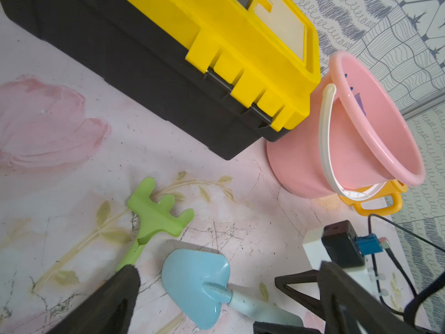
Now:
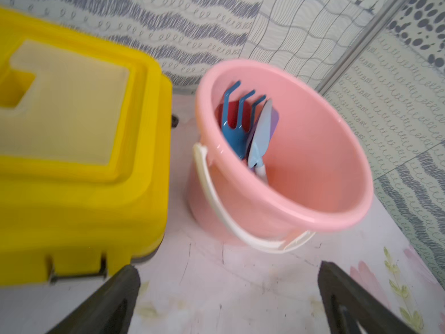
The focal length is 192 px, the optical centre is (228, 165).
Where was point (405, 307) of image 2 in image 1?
hidden
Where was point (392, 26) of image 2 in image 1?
out of view
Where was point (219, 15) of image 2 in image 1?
[331, 28]
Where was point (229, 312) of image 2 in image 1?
[274, 230]
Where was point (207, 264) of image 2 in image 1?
[267, 193]
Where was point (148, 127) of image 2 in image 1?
[316, 58]
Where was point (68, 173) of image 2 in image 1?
[291, 54]
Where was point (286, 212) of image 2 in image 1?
[377, 144]
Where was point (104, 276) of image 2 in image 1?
[270, 123]
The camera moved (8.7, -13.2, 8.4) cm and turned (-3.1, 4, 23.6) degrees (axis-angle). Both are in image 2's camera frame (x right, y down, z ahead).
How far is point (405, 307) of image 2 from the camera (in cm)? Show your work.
Match in image 1: hidden, so can't triangulate
Depth by eye ≈ 37.1 cm
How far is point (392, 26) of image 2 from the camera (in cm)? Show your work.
Match in image 1: out of view, so can't triangulate
Depth by eye ≈ 52.9 cm
